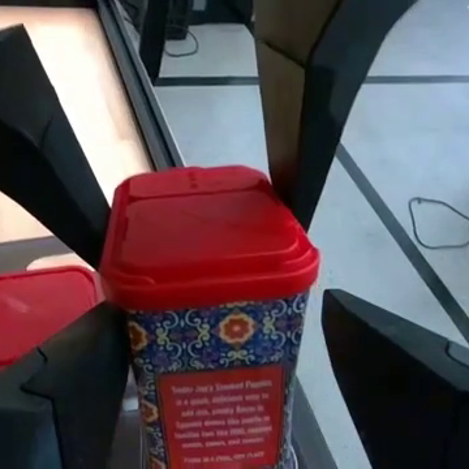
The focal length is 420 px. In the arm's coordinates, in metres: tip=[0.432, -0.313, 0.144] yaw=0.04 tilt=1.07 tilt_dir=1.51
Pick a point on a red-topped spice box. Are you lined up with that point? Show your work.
Red-topped spice box: pixel (206, 248)
Going straight down, the gripper lands at: (224, 307)
Error right in the image ≈ -0.011 m
Error up in the image ≈ -0.003 m
Image right, in the arm's axes = (cos(yaw), sin(yaw)) = (cos(0.04), sin(0.04)) = (0.999, 0.040)
Image up, in the arm's axes = (-sin(yaw), cos(yaw)) = (-0.040, 0.999)
Move = error right · image right + error up · image up = -0.011 · (0.999, 0.040) + (-0.003) · (-0.040, 0.999) = (-0.011, -0.003) m
Target = tip + move = (0.432, -0.313) + (-0.011, -0.003) = (0.421, -0.316) m
Distance to move = √((-0.011)² + (-0.003)²) = 0.011 m
Lined up (within 0.02 m)? 0.011 < 0.02, so yes
